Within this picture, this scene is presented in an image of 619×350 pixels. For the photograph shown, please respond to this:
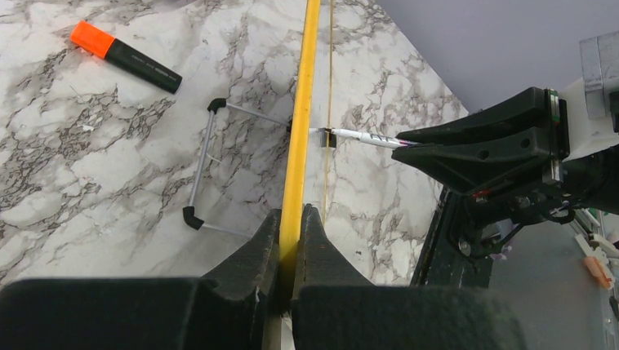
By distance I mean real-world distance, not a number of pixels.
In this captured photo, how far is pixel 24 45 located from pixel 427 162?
381 millimetres

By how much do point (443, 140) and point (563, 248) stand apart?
710mm

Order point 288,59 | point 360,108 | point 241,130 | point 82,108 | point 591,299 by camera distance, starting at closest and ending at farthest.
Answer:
point 82,108
point 241,130
point 288,59
point 360,108
point 591,299

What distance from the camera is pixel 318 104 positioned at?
1.689ft

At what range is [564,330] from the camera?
675mm

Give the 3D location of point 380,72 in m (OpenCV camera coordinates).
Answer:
(0.130, -0.189, 0.647)

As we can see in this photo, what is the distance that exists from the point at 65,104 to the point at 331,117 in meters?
0.325

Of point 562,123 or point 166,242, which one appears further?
point 166,242

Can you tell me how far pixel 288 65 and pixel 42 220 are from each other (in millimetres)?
354

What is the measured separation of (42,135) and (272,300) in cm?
34.3

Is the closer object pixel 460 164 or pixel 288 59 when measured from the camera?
pixel 460 164

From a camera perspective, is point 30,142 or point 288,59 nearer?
point 30,142

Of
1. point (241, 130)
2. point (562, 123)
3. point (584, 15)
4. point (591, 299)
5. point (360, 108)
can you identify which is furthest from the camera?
point (591, 299)

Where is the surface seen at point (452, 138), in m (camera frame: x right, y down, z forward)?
(0.128, -0.033, 0.314)

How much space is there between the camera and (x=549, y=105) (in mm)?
264

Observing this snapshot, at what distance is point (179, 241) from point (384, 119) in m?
0.398

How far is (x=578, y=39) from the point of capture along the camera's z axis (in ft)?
2.149

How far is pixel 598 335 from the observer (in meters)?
0.749

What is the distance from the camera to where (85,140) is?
31.5cm

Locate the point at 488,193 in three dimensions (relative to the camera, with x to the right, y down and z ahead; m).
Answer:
(0.163, 0.017, 0.320)

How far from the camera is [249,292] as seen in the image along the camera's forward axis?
67 millimetres

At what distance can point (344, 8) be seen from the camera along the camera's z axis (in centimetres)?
66.1

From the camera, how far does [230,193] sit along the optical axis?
0.380 metres
